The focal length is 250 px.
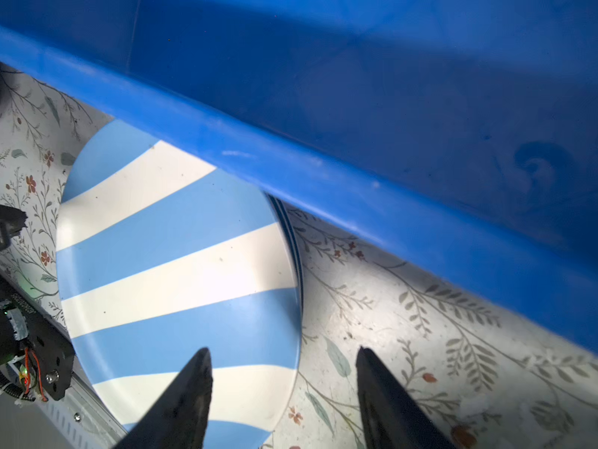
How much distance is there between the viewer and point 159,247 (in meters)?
0.155

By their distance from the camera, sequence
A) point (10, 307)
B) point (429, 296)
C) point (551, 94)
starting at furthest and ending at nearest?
point (10, 307) → point (429, 296) → point (551, 94)

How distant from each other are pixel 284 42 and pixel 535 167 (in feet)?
0.447

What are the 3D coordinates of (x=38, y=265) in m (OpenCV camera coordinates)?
(-0.300, 0.044, 0.273)

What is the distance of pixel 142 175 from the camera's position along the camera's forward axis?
6.00 inches

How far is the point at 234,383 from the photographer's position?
0.139 meters

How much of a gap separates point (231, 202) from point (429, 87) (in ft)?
0.362

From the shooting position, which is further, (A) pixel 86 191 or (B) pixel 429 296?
(A) pixel 86 191

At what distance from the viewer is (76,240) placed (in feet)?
0.597

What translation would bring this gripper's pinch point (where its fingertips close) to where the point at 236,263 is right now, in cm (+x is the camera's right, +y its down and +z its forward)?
(-2.8, -2.9, 3.7)

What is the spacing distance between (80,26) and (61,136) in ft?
0.437

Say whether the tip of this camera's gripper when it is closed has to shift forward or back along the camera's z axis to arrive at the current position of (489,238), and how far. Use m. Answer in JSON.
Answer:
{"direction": "back", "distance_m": 0.049}

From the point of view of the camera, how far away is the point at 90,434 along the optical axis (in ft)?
0.887

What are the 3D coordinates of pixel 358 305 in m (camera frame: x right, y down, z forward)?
(0.035, 0.046, 0.155)

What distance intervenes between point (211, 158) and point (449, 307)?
13.9cm

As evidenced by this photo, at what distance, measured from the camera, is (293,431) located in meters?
0.181

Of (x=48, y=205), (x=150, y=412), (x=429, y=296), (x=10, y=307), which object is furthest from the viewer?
(x=10, y=307)

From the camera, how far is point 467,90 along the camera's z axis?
119 mm

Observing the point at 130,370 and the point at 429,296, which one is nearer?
the point at 429,296

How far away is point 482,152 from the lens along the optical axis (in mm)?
121

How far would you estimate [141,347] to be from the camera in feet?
0.554

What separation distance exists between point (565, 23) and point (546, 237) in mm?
82

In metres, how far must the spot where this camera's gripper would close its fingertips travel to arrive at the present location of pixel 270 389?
0.043

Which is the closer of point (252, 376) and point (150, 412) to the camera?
point (150, 412)

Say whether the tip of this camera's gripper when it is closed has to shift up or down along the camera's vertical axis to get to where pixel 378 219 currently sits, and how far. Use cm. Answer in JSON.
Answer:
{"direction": "up", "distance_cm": 4.9}

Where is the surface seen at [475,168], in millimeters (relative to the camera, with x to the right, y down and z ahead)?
(83, -25, 122)

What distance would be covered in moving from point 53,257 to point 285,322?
298mm
